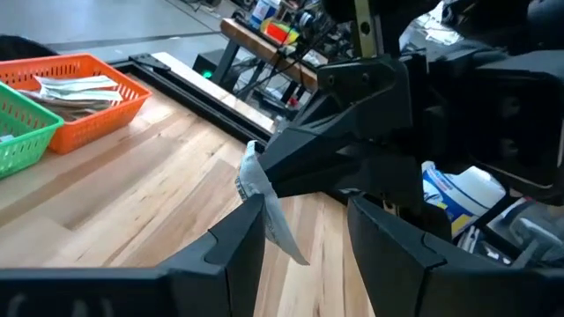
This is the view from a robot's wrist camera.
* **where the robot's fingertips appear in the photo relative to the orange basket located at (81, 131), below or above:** Below.
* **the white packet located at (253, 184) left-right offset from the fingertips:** 0.9 inches left.
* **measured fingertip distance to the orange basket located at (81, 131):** 12.8 inches.
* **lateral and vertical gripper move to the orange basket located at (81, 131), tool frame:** 9.5 inches left; 0.9 inches down.
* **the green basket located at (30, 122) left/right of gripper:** Left.
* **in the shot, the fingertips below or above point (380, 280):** Above.
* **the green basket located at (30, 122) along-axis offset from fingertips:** 7.4 inches.
